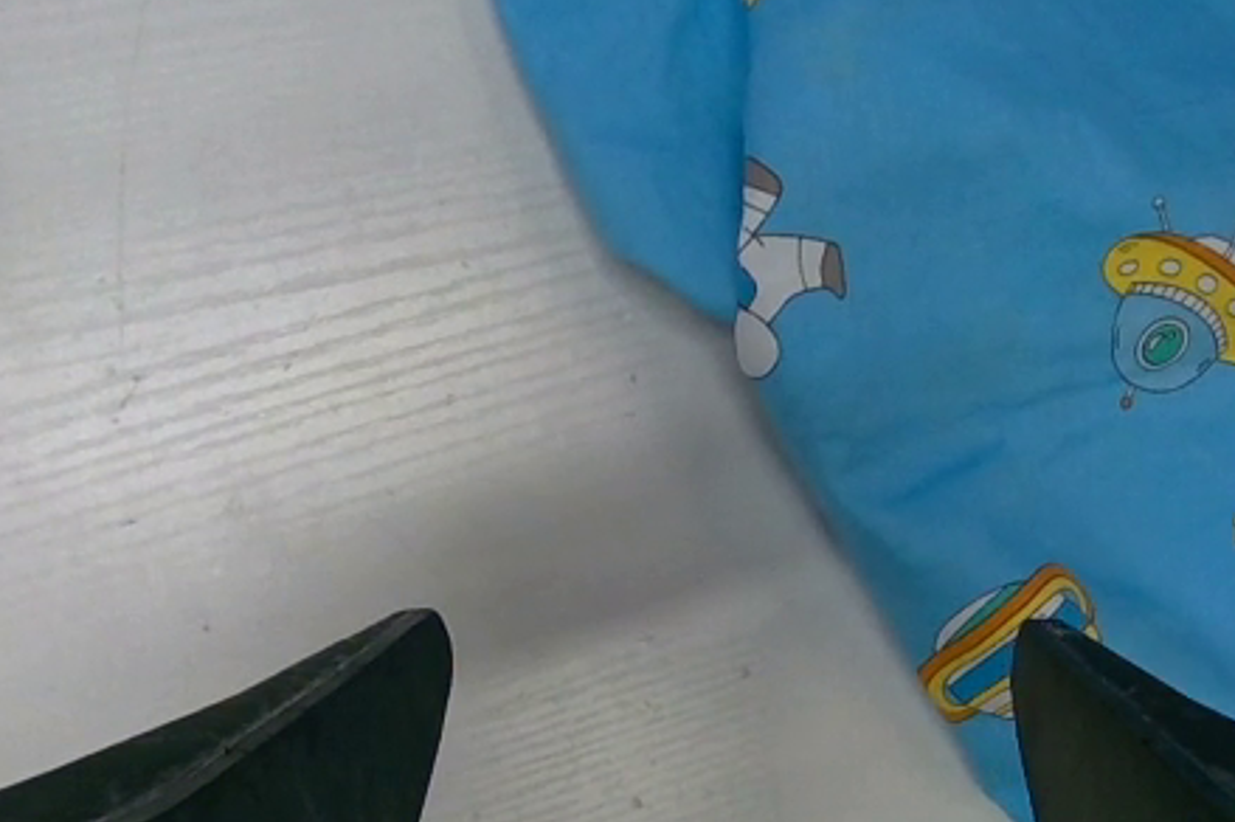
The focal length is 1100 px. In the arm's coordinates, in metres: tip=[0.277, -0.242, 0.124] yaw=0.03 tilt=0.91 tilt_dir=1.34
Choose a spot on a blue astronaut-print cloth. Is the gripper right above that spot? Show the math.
Blue astronaut-print cloth: pixel (1135, 187)
Where the gripper would land: (600, 581)
Error right in the image ≈ 0.135 m
Error up in the image ≈ 0.100 m
Image right, in the arm's axes = (cos(yaw), sin(yaw)) = (cos(0.03), sin(0.03)) = (1.000, 0.030)
Image up, in the arm's axes = (-sin(yaw), cos(yaw)) = (-0.030, 1.000)
Move = error right × image right + error up × image up = 0.135 × (1.000, 0.030) + 0.100 × (-0.030, 1.000) = (0.132, 0.104) m
New position = tip + move = (0.277, -0.242) + (0.132, 0.104) = (0.409, -0.138) m
Length of the move = √(0.132² + 0.104²) = 0.168 m
Lined up (within 0.02 m)? 0.168 ≥ 0.02, so no
